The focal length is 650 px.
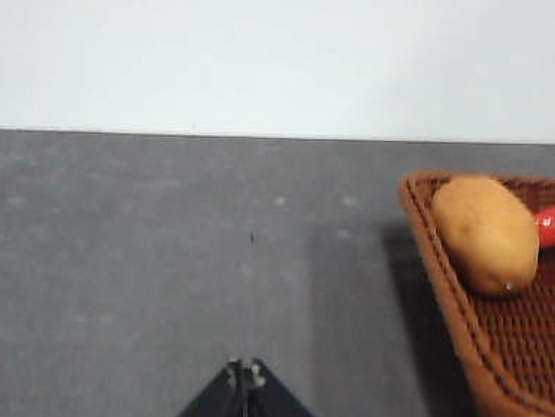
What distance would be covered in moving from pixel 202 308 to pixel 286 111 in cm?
36.4

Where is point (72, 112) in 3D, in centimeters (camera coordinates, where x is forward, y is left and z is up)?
(71.7, 22.5, 10.5)

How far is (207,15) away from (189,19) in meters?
0.020

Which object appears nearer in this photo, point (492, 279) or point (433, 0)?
point (492, 279)

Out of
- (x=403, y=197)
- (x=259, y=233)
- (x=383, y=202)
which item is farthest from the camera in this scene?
(x=383, y=202)

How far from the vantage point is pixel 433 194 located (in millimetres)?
458

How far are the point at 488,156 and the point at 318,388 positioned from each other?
0.449m

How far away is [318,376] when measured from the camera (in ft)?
1.180

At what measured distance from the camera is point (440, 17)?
2.286 ft

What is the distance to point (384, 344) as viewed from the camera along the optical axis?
0.391 metres

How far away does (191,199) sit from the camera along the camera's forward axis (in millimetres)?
575

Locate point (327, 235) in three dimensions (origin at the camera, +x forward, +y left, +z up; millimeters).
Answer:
(520, -39, -21)

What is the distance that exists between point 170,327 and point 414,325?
0.152 m

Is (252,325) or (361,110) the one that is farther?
(361,110)

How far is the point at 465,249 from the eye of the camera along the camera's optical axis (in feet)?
1.322

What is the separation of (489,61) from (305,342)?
45.5cm

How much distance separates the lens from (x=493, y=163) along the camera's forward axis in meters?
0.702

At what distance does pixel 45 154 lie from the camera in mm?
663

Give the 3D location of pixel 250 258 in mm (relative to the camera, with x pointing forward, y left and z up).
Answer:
(478, 20, -37)

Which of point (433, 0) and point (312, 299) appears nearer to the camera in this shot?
point (312, 299)

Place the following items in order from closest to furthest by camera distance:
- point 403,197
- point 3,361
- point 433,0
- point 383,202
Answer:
point 3,361 < point 403,197 < point 383,202 < point 433,0

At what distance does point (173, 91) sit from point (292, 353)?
41.5cm

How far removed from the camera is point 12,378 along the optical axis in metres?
0.338
